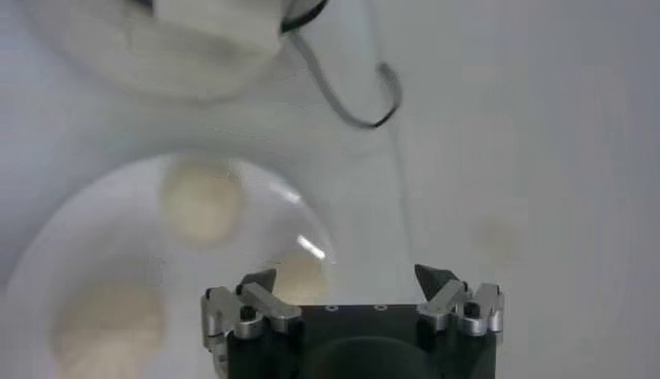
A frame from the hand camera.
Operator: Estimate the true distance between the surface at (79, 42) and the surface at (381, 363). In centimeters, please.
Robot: 40.5 cm
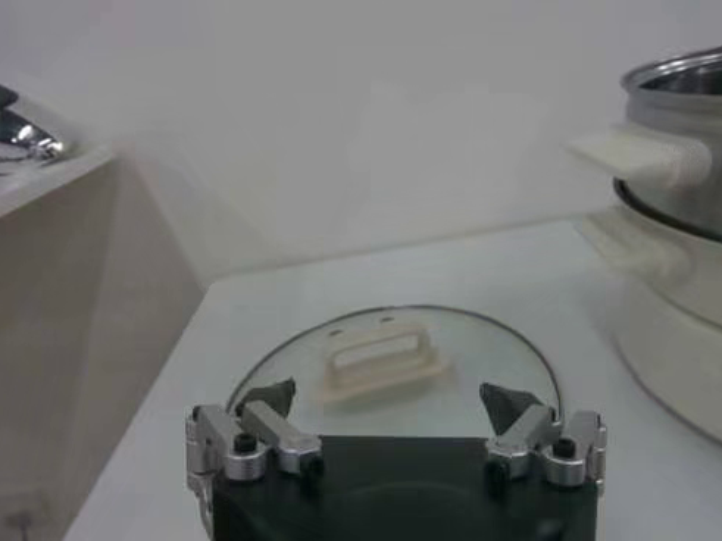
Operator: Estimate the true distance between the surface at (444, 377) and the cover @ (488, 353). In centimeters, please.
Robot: 4.9 cm
